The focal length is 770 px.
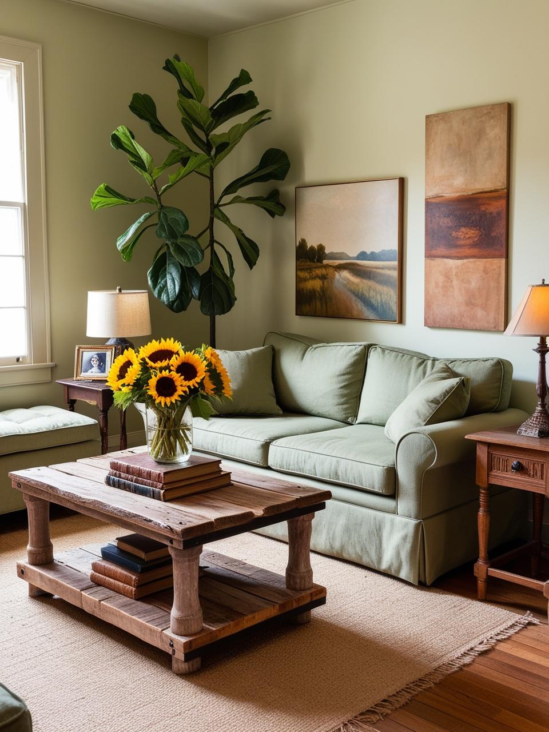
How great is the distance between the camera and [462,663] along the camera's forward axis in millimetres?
2594

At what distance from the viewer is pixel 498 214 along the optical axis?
386 centimetres

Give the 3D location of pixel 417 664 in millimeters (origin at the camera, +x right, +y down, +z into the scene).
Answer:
(485, 1009, 2590)

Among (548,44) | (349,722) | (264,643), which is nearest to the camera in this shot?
(349,722)

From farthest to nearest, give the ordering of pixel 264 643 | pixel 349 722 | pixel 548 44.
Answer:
1. pixel 548 44
2. pixel 264 643
3. pixel 349 722

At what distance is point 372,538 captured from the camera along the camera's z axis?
335cm

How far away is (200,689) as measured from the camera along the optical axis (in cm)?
243

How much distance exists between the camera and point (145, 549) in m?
2.79

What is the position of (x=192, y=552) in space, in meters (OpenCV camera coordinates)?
(-0.26, 0.59, 2.44)

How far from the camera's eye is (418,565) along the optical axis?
126 inches

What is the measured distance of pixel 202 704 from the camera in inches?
92.4

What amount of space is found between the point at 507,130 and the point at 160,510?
2568 mm

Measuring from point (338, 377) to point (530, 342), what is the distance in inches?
40.7

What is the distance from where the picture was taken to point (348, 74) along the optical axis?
4559 mm

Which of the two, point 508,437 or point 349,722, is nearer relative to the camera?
point 349,722

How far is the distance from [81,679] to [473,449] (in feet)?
5.98

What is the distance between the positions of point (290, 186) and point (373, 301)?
1.03 metres

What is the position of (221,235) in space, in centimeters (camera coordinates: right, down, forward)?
(-38, -94, 550)

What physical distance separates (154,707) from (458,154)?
3.03 metres

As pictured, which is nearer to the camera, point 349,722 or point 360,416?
point 349,722

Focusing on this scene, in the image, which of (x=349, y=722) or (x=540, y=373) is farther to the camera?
(x=540, y=373)

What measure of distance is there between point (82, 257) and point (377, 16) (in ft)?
7.52

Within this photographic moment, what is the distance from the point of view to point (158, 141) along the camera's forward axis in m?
5.24
